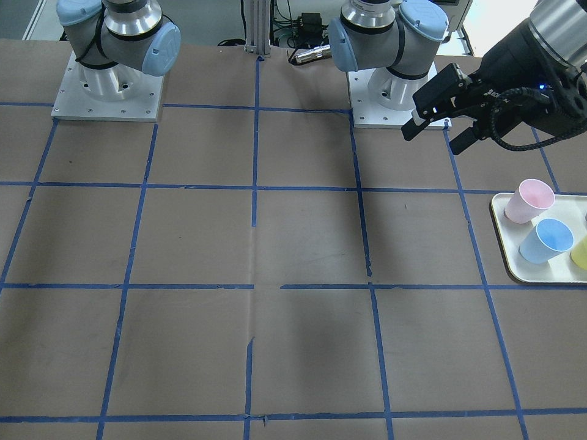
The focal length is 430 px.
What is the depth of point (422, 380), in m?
0.778
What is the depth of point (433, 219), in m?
0.949
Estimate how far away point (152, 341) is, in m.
0.792
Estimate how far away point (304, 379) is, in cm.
76.8
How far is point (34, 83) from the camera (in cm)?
109.9
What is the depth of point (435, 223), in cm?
94.4
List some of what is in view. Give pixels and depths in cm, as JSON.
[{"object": "silver metal cylinder", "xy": [321, 52], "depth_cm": 117.7}, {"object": "aluminium frame post", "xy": [257, 12], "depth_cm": 109.3}, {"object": "pink plastic cup", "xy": [534, 196], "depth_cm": 93.6}, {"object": "cream plastic tray", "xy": [573, 210], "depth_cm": 97.3}, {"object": "blue cup on tray", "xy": [550, 238], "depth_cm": 89.6}]
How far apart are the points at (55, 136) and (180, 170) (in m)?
0.320
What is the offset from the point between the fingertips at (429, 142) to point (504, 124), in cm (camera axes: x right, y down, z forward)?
8.7, -1.7, -2.4
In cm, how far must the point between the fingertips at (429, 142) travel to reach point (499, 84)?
12.5
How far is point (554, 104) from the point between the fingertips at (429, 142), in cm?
17.9
